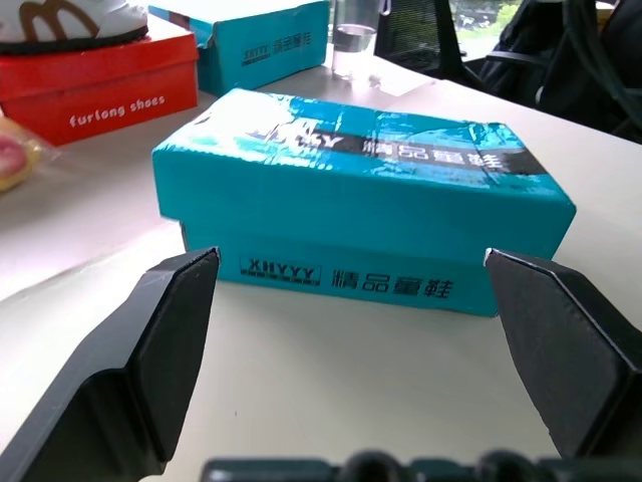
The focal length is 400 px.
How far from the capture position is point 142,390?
2.41 inches

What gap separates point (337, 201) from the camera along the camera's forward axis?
6.85 inches

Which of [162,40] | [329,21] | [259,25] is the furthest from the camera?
[329,21]

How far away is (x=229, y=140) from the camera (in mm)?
184

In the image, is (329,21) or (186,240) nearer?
(186,240)

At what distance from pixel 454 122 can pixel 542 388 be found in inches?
7.77

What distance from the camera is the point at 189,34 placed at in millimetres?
331

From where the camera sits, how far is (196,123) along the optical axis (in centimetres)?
19.8

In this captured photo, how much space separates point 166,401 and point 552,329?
73 mm

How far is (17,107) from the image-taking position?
0.858ft

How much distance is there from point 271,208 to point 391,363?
0.307ft

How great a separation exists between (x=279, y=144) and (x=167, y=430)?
141 millimetres

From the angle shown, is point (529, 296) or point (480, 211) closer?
point (529, 296)

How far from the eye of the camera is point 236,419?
162 mm

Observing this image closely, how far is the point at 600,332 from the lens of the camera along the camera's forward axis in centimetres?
6.4

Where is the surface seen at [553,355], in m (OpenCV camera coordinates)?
(0.044, 0.021, 0.075)

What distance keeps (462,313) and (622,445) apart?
15.6 centimetres

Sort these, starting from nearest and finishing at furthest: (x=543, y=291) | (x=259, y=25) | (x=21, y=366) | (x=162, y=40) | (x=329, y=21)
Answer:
(x=543, y=291) < (x=21, y=366) < (x=162, y=40) < (x=259, y=25) < (x=329, y=21)

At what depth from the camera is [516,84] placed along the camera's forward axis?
1.141 m

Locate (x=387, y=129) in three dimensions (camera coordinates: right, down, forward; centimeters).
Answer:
(3.7, -6.3, 21.8)

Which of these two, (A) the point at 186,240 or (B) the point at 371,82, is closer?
(A) the point at 186,240

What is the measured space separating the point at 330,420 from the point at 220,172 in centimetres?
11.6

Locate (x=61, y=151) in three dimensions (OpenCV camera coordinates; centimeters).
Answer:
(-19.8, -7.1, 30.0)
